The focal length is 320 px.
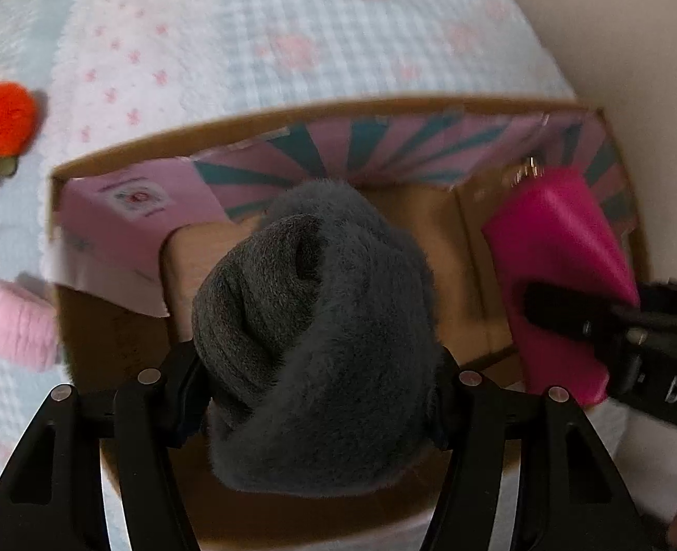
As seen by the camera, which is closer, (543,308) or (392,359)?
(392,359)

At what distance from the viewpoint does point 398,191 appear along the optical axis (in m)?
0.18

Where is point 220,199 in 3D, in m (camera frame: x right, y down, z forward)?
(-0.049, -0.031, 0.123)

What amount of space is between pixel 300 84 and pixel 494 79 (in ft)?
0.52

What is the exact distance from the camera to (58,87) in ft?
0.44

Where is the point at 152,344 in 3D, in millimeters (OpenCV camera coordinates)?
(-84, 34, 127)

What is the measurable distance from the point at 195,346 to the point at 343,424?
5.0 cm

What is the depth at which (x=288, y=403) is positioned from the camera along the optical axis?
67 millimetres

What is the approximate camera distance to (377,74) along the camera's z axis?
177mm

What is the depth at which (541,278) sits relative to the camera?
12.4 cm

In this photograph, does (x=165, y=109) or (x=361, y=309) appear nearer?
(x=361, y=309)

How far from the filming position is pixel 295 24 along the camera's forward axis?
0.17 metres

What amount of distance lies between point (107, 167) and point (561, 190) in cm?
17.8

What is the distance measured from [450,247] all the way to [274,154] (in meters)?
0.12

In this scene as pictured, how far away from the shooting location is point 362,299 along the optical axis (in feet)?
0.24

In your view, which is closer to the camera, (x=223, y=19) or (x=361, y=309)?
(x=361, y=309)

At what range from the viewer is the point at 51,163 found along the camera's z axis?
0.442 ft

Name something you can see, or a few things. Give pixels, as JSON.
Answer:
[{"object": "open cardboard box", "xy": [261, 120]}, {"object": "orange pom-pom", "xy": [1, 118]}, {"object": "grey fuzzy rolled fabric", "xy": [311, 332]}]
